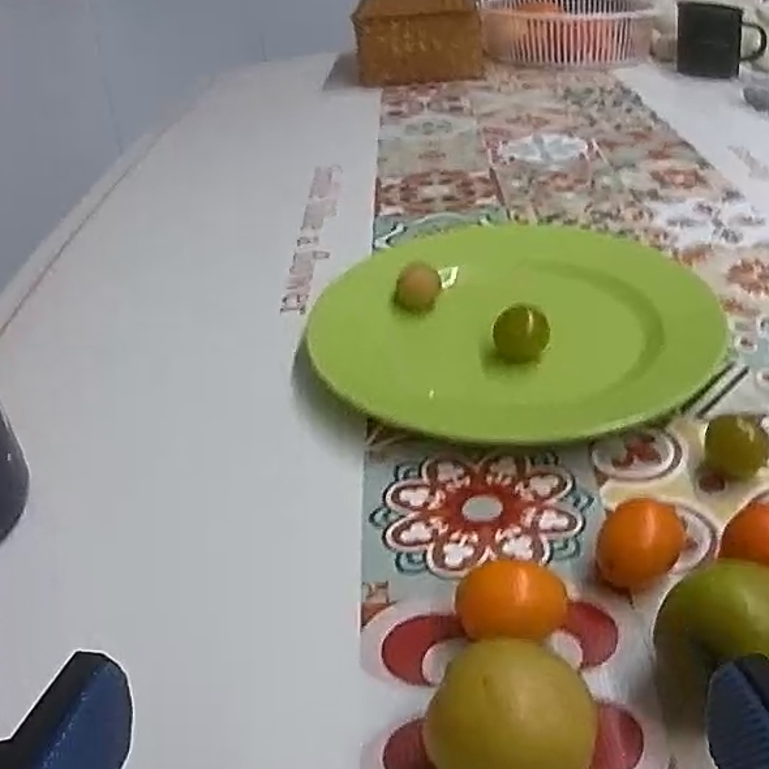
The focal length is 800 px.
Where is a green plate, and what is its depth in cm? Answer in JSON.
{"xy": [640, 333], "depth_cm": 41.5}
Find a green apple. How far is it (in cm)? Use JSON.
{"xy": [727, 609], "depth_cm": 22.3}
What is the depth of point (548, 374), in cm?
39.4
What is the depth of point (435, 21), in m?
0.885
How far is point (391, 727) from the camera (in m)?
0.253
